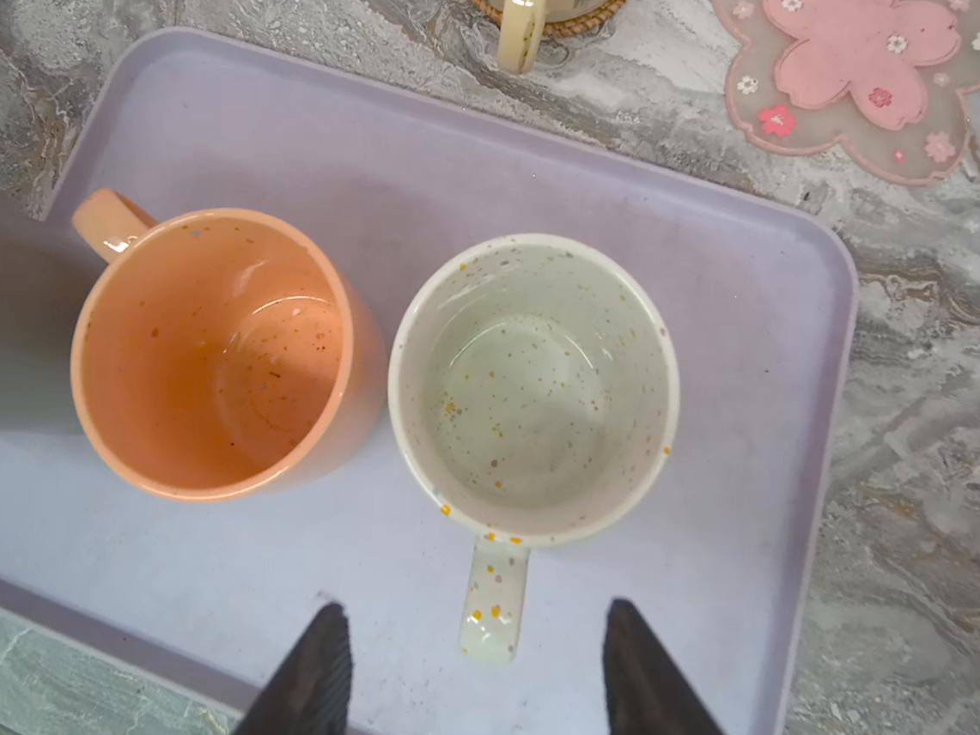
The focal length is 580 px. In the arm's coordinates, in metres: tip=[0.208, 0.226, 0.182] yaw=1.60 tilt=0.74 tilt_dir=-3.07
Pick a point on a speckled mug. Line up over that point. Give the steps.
Speckled mug: at (537, 384)
Where the gripper would land: (481, 567)
Error right in the image ≈ 0.024 m
Error up in the image ≈ 0.063 m
Image right, in the arm's axes = (cos(yaw), sin(yaw)) = (cos(1.60), sin(1.60)) = (-0.029, 1.000)
Image up, in the arm's axes = (-sin(yaw), cos(yaw)) = (-1.000, -0.029)
Move = error right × image right + error up × image up = 0.024 × (-0.029, 1.000) + 0.063 × (-1.000, -0.029) = (-0.064, 0.022) m
Goal = tip + move = (0.208, 0.226) + (-0.064, 0.022) = (0.144, 0.248) m
Distance to move = √((-0.064)² + 0.022²) = 0.068 m
Lined up before the move (within 0.02 m)? 0.068 ≥ 0.02, so no
